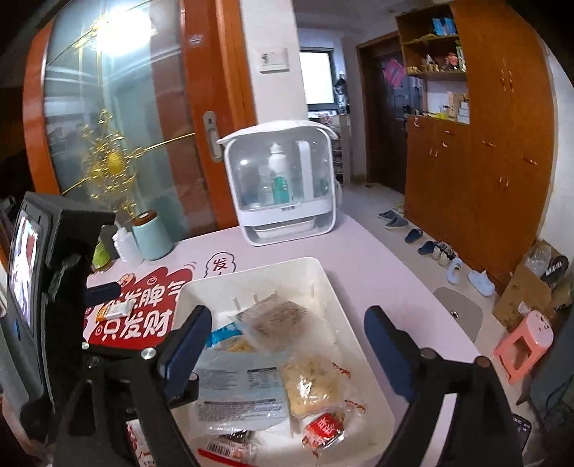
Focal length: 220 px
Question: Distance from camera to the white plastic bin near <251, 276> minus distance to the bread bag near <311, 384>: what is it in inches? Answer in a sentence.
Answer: The camera's distance to the white plastic bin near <251, 276> is greater than its distance to the bread bag near <311, 384> by 6.2 in.

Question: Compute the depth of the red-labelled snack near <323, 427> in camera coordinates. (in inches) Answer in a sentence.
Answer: The red-labelled snack near <323, 427> has a depth from the camera of 7.2 in.

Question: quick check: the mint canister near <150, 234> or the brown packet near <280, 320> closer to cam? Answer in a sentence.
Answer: Looking at the mint canister near <150, 234> and the brown packet near <280, 320>, the camera sits closer to the brown packet.

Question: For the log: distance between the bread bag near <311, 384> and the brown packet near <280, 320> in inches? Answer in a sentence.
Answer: The Euclidean distance from the bread bag near <311, 384> to the brown packet near <280, 320> measures 4.5 in.

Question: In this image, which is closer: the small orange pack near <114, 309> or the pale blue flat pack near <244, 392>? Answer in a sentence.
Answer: Comparing how far the small orange pack near <114, 309> and the pale blue flat pack near <244, 392> are from the camera, the nearer is the pale blue flat pack.

